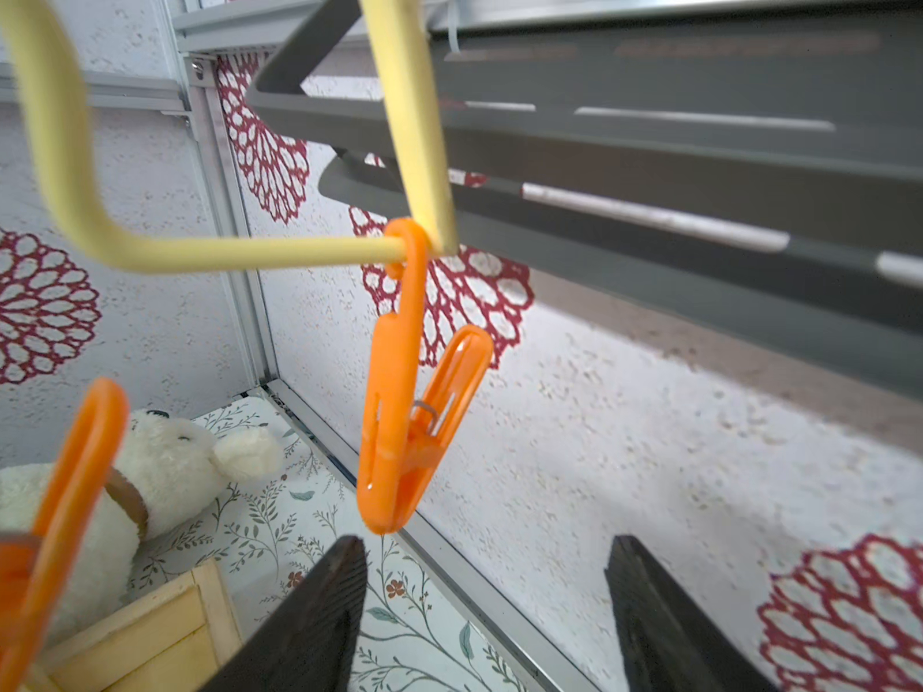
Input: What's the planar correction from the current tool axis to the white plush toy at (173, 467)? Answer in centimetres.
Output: You'd move 30.2 cm left and 18.0 cm down.
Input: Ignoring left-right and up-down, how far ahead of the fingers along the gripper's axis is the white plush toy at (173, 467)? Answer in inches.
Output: About 8.5 in along the axis.
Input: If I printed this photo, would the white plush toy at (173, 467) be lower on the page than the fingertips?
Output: No.
